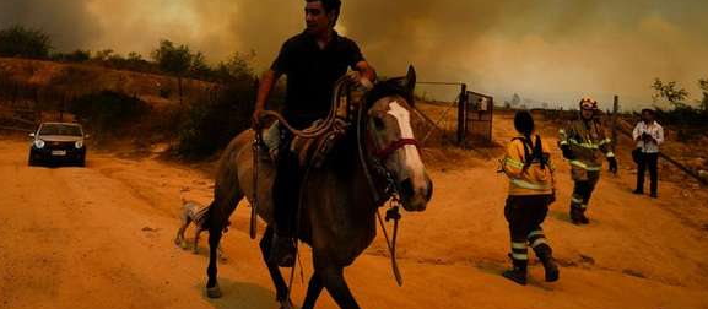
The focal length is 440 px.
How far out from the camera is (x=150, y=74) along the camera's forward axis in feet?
161

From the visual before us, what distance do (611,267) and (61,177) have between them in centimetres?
1324

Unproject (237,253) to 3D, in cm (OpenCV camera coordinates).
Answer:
(-173, 145, 641)

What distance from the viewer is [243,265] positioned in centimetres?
587

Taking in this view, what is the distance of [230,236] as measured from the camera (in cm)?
738

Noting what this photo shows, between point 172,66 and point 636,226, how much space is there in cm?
5617

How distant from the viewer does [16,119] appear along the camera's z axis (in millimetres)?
31188

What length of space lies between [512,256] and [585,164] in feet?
12.4

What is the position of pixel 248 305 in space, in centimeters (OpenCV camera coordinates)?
(-111, 158, 456)

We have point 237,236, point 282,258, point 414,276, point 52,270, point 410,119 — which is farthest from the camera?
point 237,236

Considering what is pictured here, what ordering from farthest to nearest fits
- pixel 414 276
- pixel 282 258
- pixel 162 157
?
pixel 162 157
pixel 414 276
pixel 282 258

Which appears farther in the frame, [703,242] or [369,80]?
[703,242]

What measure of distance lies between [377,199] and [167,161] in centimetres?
1787

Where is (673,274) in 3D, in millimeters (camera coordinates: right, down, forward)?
(4518, 1698, 6833)

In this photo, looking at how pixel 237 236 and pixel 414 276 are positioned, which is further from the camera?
pixel 237 236

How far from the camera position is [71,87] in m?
43.2

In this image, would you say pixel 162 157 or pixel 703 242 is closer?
pixel 703 242

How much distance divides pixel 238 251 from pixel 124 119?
2745cm

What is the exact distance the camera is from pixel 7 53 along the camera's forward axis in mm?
51948

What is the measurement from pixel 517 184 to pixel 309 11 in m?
3.93

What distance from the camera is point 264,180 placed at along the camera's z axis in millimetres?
3944

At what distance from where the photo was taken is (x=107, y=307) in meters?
4.07

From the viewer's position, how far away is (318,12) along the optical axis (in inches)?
133
